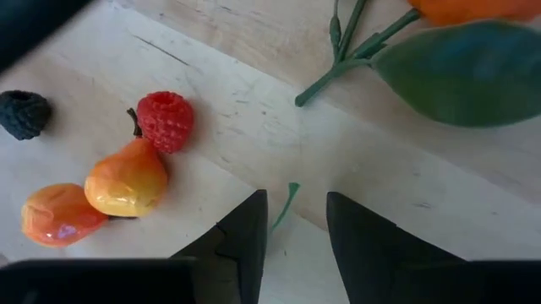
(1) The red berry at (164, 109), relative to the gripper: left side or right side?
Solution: left
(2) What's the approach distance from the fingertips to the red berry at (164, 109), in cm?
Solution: approximately 1.2 centimetres
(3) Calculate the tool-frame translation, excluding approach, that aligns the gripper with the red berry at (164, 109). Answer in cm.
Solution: 5.4 centimetres left and 3.5 centimetres up
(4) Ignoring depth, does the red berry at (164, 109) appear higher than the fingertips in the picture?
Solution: yes
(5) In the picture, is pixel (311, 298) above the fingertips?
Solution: no
